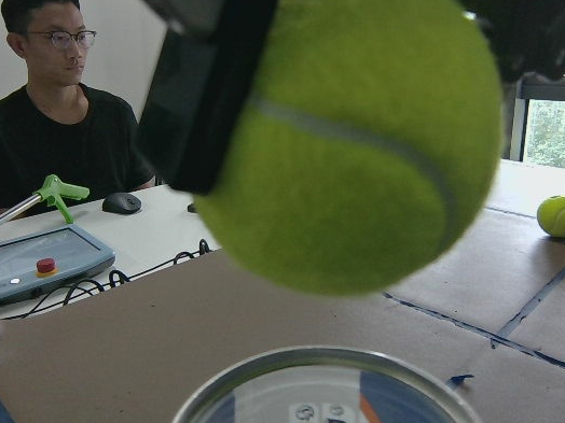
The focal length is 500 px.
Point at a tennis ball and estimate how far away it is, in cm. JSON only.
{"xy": [356, 172], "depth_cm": 12.0}
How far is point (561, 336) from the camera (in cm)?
52.4
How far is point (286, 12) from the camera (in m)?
0.122
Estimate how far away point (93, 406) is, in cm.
43.4
